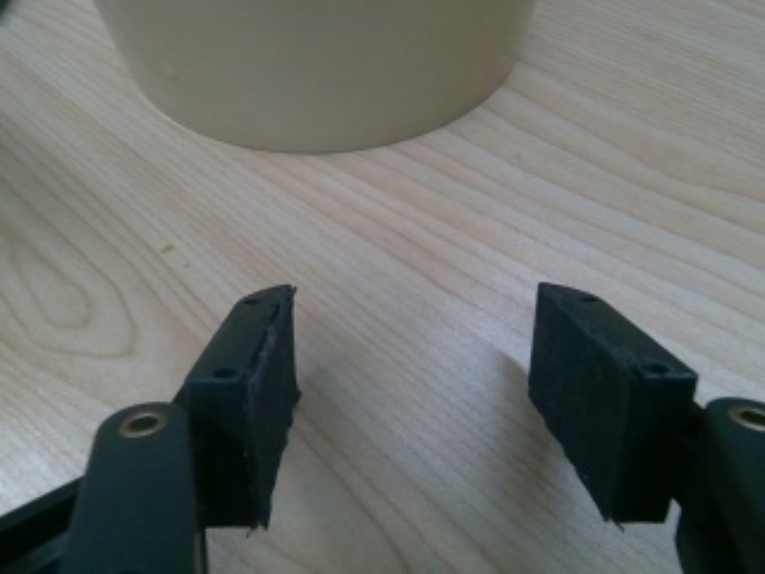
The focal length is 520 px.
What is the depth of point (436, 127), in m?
0.149
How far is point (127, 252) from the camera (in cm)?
12.7
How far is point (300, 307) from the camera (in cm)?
12.0
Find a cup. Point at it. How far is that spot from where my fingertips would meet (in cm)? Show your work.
Where the fingertips would meet: pixel (410, 317), depth: about 11.2 cm
Cup: pixel (280, 75), depth: about 12.2 cm
Ahead = object depth - fingertip depth = 12.2 - 11.2 = 1.0 cm
Right of the fingertips: about -3.0 cm
Down from the fingertips: about -5.6 cm
Distance = sqrt(ahead^2 + right^2 + down^2) = sqrt(1.0^2 + (-3.0)^2 + (-5.6)^2) = 6.4 cm
